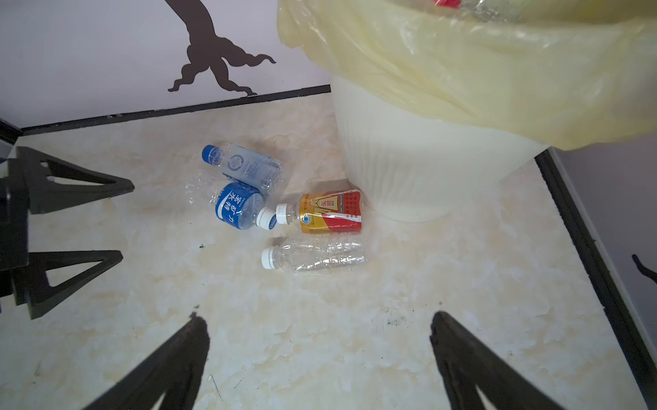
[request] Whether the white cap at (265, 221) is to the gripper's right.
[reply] Nope.
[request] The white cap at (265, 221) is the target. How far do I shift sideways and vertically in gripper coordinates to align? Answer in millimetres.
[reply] Left: 78 mm, then down: 104 mm.
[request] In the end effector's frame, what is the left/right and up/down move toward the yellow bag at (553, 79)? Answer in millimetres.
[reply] Right: 100 mm, then up: 85 mm.
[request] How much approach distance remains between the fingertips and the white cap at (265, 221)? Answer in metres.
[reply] 0.24 m.
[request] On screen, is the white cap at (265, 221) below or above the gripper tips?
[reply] Above.
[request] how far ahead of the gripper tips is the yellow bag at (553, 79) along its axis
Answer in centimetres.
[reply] 4 cm.
